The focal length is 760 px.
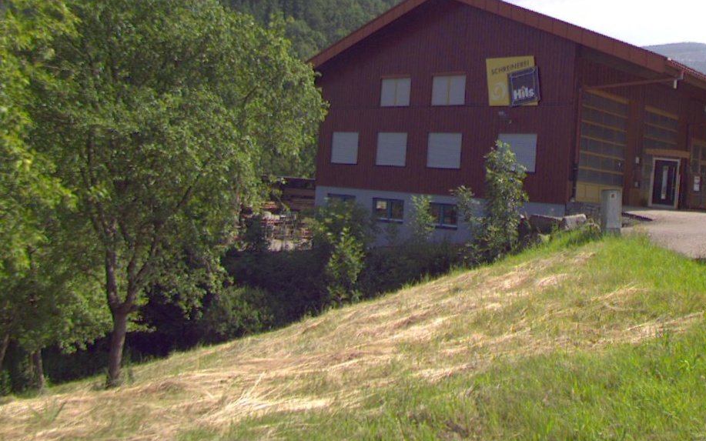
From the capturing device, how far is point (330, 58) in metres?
37.5

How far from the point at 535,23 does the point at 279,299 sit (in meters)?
13.9

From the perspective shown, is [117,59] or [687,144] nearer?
[117,59]

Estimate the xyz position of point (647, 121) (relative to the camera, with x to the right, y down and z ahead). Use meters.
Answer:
(13.53, -4.36, 34.04)

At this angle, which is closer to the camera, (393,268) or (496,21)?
(393,268)

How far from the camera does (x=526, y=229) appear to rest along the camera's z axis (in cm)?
2224

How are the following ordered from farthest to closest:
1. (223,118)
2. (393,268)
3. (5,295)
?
1. (393,268)
2. (5,295)
3. (223,118)

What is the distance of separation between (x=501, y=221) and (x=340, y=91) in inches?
746

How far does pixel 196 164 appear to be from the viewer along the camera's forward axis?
11.6 m

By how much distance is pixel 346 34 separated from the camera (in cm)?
3581

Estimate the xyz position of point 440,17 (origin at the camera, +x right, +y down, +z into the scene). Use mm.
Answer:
(3901, -8705, 33279)

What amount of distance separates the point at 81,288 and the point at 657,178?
25746mm

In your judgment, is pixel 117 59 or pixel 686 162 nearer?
pixel 117 59

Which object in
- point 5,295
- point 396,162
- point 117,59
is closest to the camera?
point 117,59

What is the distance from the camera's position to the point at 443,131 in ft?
109

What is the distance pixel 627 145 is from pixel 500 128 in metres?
6.44

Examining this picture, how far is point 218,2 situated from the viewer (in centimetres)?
1229

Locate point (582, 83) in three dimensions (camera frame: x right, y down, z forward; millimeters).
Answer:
(8976, -5129, 29052)

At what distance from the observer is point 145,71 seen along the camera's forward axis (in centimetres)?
1180

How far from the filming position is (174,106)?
11325 mm

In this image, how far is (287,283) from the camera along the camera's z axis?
2955 cm

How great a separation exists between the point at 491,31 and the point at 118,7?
2163 cm

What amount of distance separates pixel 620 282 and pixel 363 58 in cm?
2849
